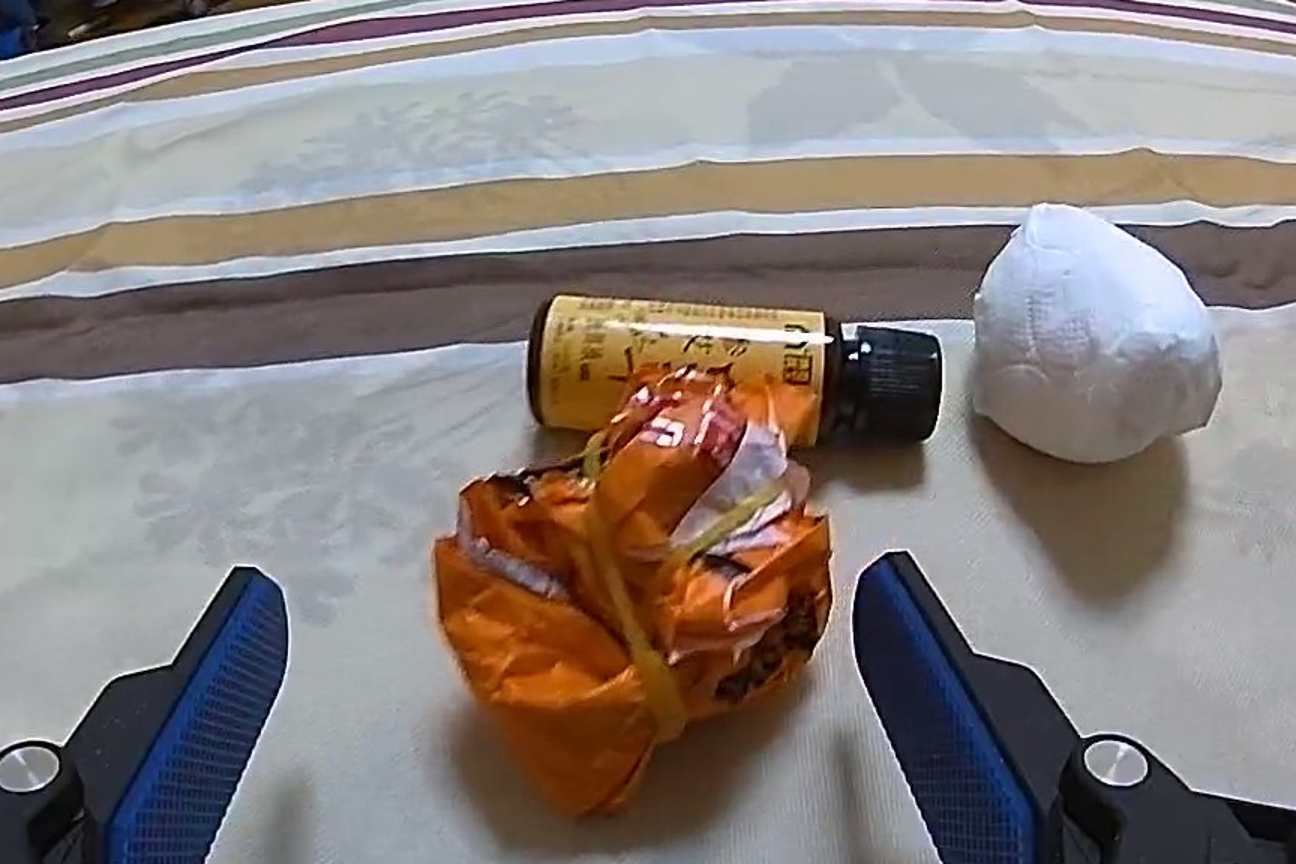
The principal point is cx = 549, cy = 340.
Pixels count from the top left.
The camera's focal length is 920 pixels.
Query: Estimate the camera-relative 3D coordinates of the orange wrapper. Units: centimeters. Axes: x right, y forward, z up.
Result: (0.8, 10.9, -3.0)
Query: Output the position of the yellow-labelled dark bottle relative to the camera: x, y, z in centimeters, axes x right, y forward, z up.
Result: (5.1, 14.7, -0.5)
